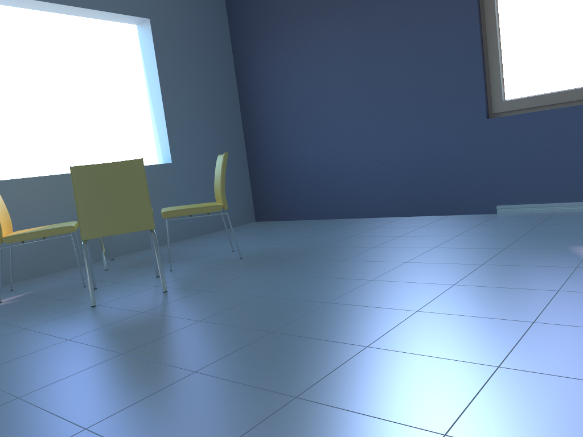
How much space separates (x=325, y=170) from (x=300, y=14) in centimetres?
144

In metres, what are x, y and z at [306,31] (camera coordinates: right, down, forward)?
(0.13, -1.70, 4.59)

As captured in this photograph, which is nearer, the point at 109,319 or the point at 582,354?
the point at 582,354

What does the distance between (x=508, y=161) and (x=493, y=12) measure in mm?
1074

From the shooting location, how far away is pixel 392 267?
252 centimetres

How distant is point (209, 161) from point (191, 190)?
374 mm

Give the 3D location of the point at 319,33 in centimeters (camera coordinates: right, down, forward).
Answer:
(25, -165, 451)

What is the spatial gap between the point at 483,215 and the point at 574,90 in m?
1.04

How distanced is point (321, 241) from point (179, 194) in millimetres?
1665

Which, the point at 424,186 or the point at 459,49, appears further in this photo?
the point at 424,186

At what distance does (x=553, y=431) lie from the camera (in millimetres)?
988

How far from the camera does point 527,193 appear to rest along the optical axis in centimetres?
364

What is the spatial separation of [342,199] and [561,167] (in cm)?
182

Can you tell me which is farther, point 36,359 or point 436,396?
point 36,359

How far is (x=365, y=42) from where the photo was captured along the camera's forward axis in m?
4.24

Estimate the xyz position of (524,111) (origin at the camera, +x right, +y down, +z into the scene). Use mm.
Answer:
(1674, -766, 3625)

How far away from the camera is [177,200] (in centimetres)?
460

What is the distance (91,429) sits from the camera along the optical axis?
124 centimetres

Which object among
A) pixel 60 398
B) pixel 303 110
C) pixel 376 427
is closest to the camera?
pixel 376 427

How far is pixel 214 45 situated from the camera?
16.4 feet

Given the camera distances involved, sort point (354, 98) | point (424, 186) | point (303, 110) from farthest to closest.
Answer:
point (303, 110) > point (354, 98) > point (424, 186)

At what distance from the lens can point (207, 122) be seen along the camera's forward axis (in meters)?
4.91

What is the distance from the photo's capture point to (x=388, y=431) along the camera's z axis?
106 cm
